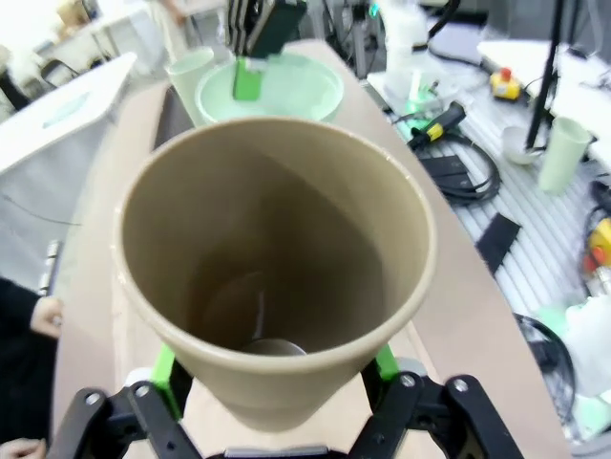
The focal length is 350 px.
- I want to know how far the spot at pixel <116, 181> is from the camera. Round it.
- 0.62 m
- Which is closer to the camera if you compare the spot at pixel <120, 31> and the spot at pixel <107, 232>?
- the spot at pixel <107, 232>
- The spot at pixel <226, 251> or the spot at pixel <58, 261>, farther from camera?
- the spot at pixel <58, 261>
- Which has more distance from the camera: the spot at pixel <516, 28> or the spot at pixel <517, 413>?
- the spot at pixel <516, 28>
